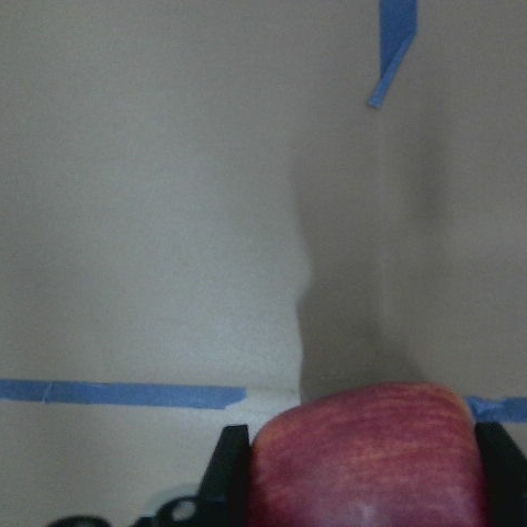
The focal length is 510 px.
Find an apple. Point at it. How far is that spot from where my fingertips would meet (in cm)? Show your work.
Where the fingertips would meet: at (360, 447), depth ≈ 16.0 cm
Apple: at (380, 455), depth ≈ 12.7 cm
Ahead = object depth − fingertip depth = 12.7 − 16.0 = -3.3 cm
Right of the fingertips ≈ 0.3 cm
Down from the fingertips ≈ -1.0 cm
Total distance = √(ahead² + right² + down²) = √((-3.3)² + 0.3² + (-1.0)²) = 3.5 cm
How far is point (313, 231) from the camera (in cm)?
16.0
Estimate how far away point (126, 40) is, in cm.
15.0
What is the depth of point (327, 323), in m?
0.17
